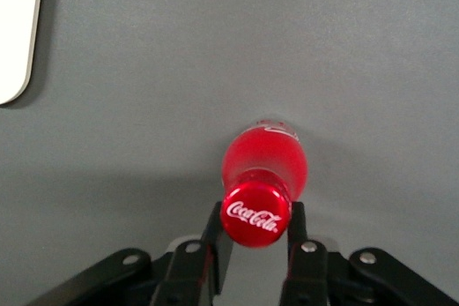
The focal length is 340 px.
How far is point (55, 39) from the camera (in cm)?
30.4
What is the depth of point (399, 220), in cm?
30.7
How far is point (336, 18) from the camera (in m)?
0.30
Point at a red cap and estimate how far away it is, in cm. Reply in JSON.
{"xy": [257, 205], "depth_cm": 12.0}
